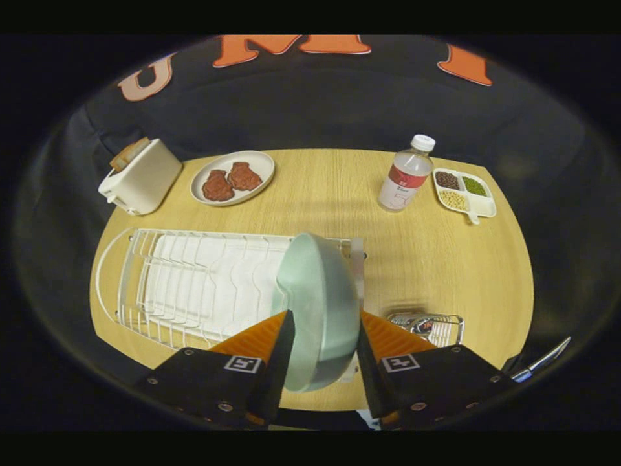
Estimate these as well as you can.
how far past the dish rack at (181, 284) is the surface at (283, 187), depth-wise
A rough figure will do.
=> Depth difference is 0.09 metres.
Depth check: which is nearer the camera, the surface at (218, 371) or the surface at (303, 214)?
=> The surface at (218, 371), I think.
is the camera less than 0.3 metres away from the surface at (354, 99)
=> No
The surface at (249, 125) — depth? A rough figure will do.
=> 0.48 metres from the camera.
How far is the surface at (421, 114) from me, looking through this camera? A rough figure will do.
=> Somewhere near 0.38 metres.
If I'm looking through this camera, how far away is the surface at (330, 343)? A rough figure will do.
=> Maybe 0.10 metres.
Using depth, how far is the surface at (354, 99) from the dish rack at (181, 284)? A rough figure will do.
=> Roughly 0.58 metres in a straight line.
